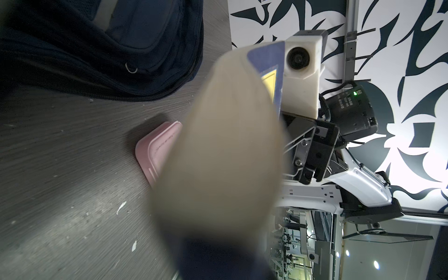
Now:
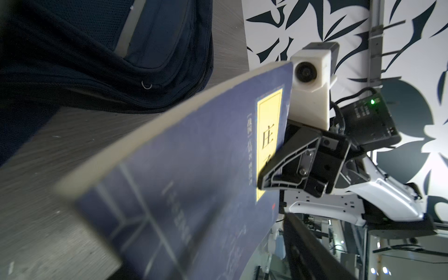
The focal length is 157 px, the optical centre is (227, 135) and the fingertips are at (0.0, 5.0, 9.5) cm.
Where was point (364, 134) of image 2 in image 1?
[346, 124]
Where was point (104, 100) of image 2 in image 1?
[79, 82]
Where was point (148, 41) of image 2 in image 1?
[134, 16]
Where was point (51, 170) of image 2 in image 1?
[2, 168]
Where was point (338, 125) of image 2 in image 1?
[324, 116]
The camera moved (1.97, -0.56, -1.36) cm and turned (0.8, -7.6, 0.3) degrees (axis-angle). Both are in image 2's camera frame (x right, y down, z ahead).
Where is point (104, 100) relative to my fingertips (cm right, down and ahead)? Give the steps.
In image 1: (79, 82)
Lens distortion: small
Without the rotation = (79, 82) rotated by (-0.8, 7.6, -0.3) degrees = (114, 90)
Shift in x = 114 - 104 = 10 px
Pixels from centre = 114 - 227 = -113 px
Depth = (focal length × move right - pixels from centre × move ahead) / shift = (157 × 1.97 - (-113) × (-1.36)) / 10 = (309.29 - 153.68) / 10 = 155.61 / 10 = 15.6 cm
Right of the camera ≈ -12.3 cm
Down from the camera ≈ -3.3 cm
Offset = (right, down, depth) - fingertips = (-12.3, -3.3, 15.6) - (0.0, 5.0, 9.5) = (-12.3, -8.3, 6.1) cm
Between the fingers? no
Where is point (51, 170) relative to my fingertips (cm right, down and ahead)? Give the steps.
In image 1: (2, 168)
Lens distortion: small
Without the rotation = (2, 168) rotated by (-0.8, 7.6, -0.3) degrees = (55, 166)
Shift in x = 55 - 51 = 4 px, too small to triangulate
Estimated depth ≈ 15.0 cm
Right of the camera ≈ -16.9 cm
Down from the camera ≈ 3.1 cm
Offset = (right, down, depth) - fingertips = (-16.9, 3.1, 15.0) - (0.0, 5.0, 9.5) = (-16.9, -1.9, 5.5) cm
Between the fingers? no
